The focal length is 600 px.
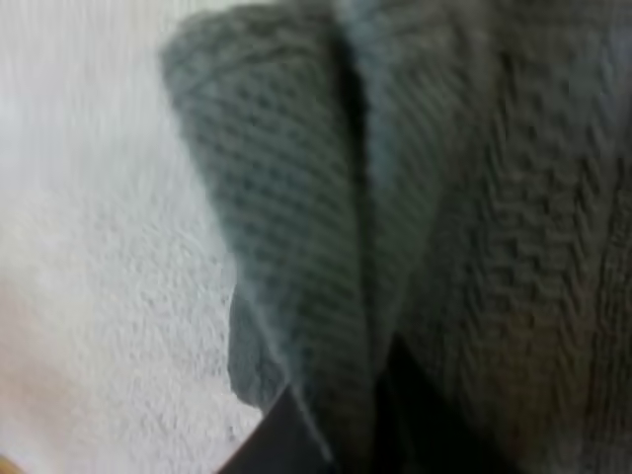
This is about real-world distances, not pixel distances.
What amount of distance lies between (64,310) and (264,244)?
264mm

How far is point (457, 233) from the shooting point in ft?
0.52

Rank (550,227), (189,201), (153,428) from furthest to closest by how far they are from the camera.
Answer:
(153,428) > (189,201) > (550,227)

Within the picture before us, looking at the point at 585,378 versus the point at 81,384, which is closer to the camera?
the point at 585,378

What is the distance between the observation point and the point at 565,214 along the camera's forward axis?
0.489ft

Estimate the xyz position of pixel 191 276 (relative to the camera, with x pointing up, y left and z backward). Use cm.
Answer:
(-1.3, 5.7, -26.1)

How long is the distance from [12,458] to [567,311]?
430 mm

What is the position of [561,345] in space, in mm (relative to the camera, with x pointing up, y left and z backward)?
(-26, -62, -157)

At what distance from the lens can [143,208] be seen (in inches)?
10.74

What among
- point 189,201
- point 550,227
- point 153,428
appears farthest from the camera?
point 153,428

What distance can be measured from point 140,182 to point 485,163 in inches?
6.76

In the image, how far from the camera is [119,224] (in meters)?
0.28

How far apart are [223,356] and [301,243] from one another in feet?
0.54

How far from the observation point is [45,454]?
1.319ft

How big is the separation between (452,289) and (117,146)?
0.602 ft

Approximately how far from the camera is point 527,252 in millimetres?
154

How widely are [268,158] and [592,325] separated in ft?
0.32

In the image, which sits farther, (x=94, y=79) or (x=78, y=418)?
(x=78, y=418)

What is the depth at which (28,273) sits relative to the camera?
0.35 meters

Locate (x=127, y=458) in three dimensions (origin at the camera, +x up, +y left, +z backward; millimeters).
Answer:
(-117, 108, -335)

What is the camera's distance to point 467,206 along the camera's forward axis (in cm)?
15.6

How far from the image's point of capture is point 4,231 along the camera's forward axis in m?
0.36

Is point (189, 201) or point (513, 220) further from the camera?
point (189, 201)
